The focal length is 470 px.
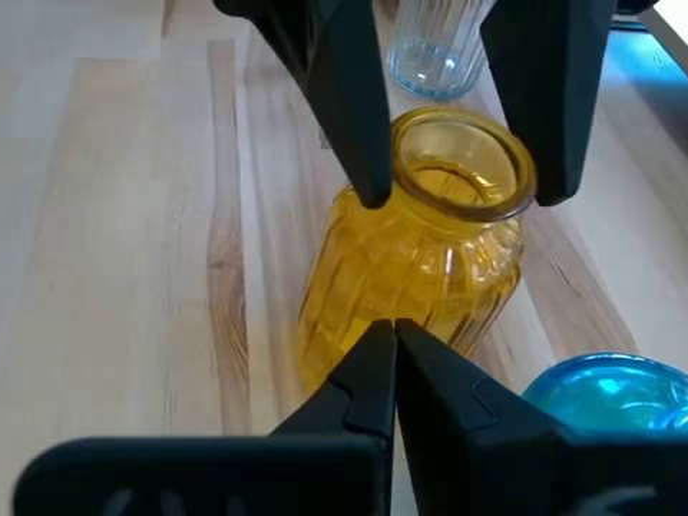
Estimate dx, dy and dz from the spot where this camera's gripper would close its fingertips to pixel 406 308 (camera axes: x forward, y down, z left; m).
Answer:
(0.007, -0.006, -0.003)

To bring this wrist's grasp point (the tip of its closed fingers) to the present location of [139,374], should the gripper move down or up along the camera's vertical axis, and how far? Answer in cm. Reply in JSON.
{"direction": "down", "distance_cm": 2.6}

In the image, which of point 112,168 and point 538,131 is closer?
point 538,131

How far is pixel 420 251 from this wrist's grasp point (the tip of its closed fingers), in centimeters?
2.1

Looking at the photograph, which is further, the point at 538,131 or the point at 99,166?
the point at 99,166

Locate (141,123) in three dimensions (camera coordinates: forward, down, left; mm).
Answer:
(247, -71, 107)

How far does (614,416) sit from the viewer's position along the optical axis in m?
0.101

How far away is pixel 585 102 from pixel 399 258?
0.179 feet

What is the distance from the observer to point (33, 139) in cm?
23.1

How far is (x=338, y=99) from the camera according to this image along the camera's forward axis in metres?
0.094

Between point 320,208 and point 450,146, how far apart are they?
12.7 cm

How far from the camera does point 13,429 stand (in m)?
0.161

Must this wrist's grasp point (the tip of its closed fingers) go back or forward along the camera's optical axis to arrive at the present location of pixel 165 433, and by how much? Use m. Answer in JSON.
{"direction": "forward", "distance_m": 0.058}

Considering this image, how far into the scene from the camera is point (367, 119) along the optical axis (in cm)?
9.5

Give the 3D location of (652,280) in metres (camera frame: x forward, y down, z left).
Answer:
(0.237, 0.011, -0.160)

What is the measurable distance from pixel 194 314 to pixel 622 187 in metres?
0.251

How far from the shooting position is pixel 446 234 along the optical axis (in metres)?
0.106

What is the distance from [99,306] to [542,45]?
0.595 ft

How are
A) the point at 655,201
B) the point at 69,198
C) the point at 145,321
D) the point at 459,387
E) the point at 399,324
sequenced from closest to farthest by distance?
the point at 459,387 < the point at 399,324 < the point at 145,321 < the point at 69,198 < the point at 655,201

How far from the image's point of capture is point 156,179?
0.228 metres

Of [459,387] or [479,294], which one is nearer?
[459,387]

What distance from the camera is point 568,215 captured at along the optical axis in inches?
10.00

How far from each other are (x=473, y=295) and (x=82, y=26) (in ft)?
0.980

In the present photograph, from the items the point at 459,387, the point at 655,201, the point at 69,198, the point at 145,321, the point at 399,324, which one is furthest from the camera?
the point at 655,201

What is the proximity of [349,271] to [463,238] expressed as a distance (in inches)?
1.19

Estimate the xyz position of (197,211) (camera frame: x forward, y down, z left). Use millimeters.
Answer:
(221, -22, 69)

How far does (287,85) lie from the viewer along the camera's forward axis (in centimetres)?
28.1
